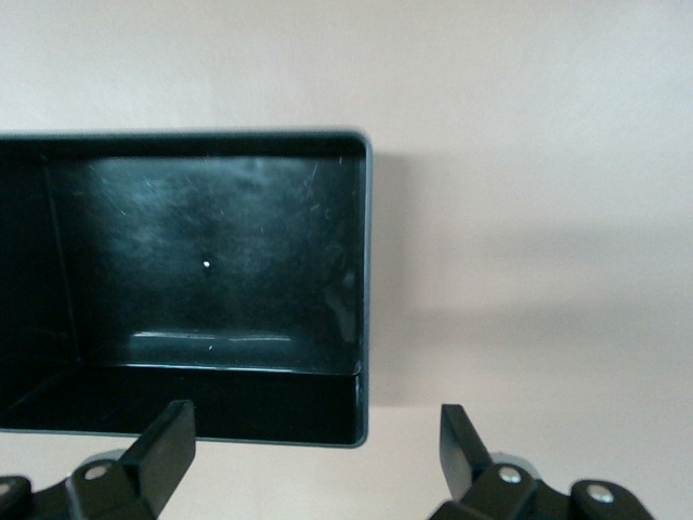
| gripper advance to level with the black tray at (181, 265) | 24 centimetres |
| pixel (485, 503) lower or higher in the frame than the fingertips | lower |
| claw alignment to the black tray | 15 centimetres to the left, 3 centimetres up |
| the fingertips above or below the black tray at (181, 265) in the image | below |
